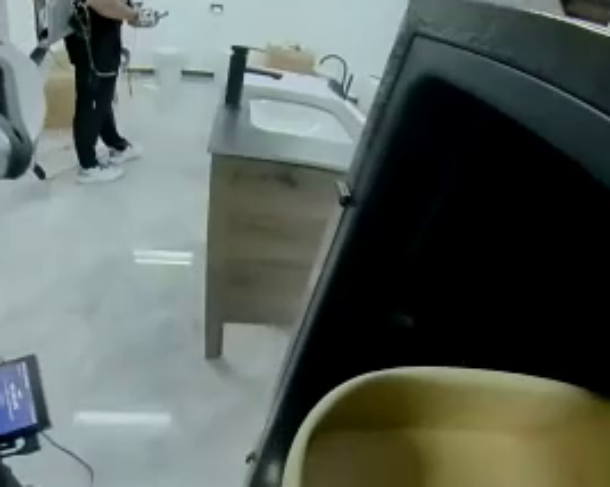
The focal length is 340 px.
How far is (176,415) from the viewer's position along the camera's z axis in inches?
40.75

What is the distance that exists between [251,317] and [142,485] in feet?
2.219

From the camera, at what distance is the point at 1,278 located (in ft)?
4.623

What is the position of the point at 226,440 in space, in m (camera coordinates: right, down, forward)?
(-0.269, 0.638, 0.994)

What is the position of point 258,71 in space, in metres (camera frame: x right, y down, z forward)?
(-0.129, -0.510, 1.052)

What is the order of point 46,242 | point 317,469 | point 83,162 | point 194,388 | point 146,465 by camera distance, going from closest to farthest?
point 317,469 < point 146,465 < point 194,388 < point 46,242 < point 83,162

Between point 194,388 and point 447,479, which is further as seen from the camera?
point 194,388

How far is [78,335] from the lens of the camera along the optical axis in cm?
123.2

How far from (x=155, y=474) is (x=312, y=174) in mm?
994

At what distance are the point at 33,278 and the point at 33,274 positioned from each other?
0.125ft

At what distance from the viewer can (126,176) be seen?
2.373m

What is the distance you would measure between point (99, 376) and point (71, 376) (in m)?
0.112

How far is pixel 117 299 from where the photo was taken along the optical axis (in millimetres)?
1434

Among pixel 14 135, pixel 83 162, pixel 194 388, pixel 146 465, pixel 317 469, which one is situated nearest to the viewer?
pixel 317 469

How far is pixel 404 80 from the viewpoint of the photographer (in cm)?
16.9

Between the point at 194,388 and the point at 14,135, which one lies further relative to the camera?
the point at 194,388

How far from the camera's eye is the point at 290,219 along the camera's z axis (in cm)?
95.7

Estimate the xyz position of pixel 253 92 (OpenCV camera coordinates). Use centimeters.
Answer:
(-17.4, -54.6, 128.4)

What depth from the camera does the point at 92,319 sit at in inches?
51.63

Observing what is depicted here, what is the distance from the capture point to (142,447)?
91.3cm

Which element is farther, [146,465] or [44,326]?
[44,326]

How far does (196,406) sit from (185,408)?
0.137 feet

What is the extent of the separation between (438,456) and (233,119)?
102.1 centimetres
